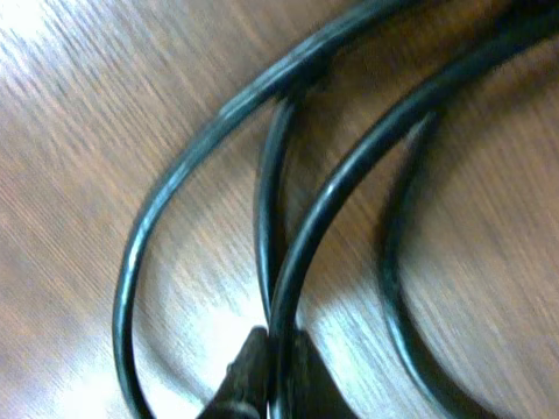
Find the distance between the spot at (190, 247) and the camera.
106 mm from the camera.

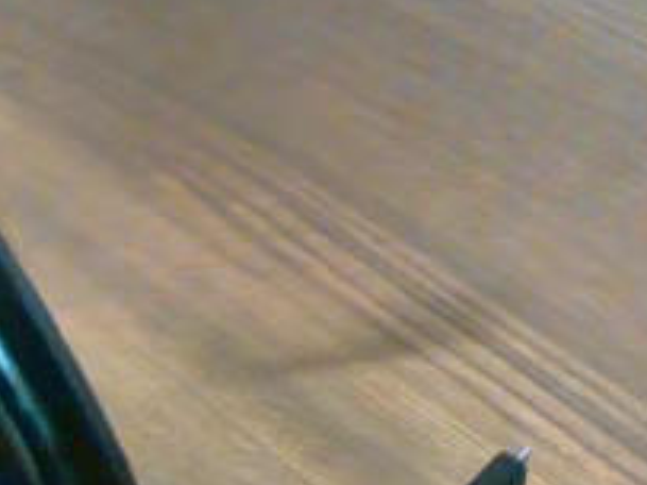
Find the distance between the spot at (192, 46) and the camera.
510 mm from the camera.

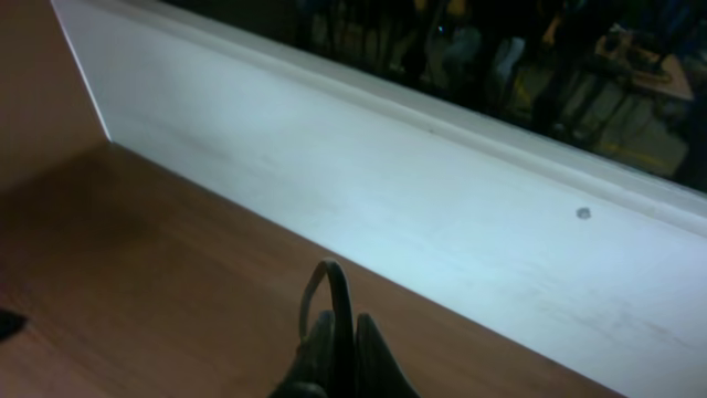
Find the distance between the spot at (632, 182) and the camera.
463 mm from the camera.

